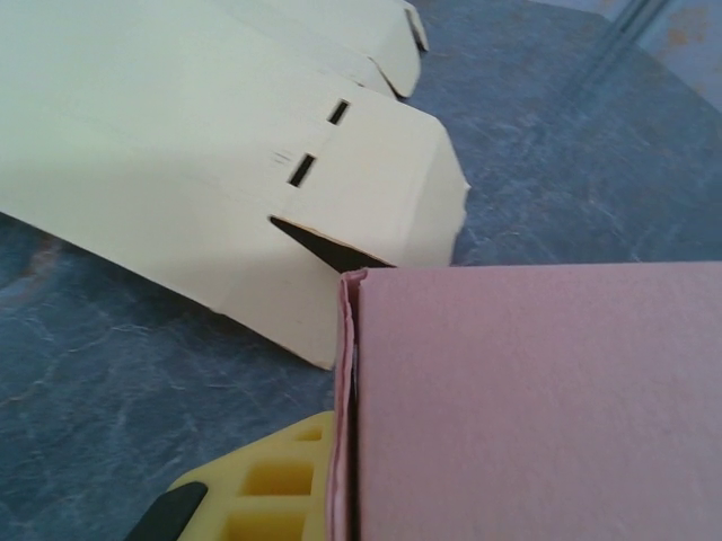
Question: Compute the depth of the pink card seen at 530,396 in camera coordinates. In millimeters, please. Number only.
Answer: 51

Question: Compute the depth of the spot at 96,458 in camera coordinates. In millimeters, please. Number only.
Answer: 119

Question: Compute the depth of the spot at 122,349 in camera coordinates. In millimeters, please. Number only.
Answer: 138

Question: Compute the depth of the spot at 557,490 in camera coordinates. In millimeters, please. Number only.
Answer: 46

